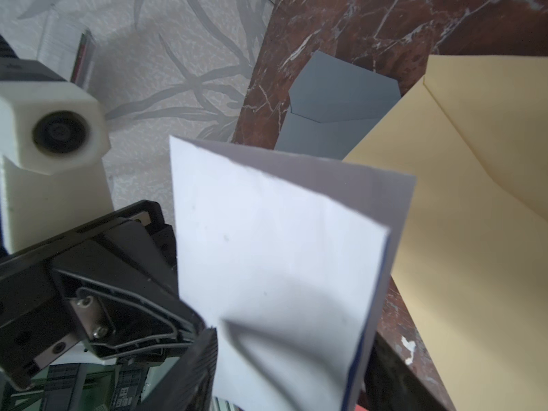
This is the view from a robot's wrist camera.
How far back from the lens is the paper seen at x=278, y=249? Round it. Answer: Maybe 0.07 m.
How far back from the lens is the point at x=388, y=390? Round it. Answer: Maybe 0.07 m.
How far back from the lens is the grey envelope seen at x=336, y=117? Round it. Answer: Maybe 0.29 m.
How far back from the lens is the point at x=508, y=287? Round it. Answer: Maybe 0.13 m.
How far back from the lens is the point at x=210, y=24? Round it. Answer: Maybe 0.62 m.
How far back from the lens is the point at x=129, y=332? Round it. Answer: Maybe 0.13 m.
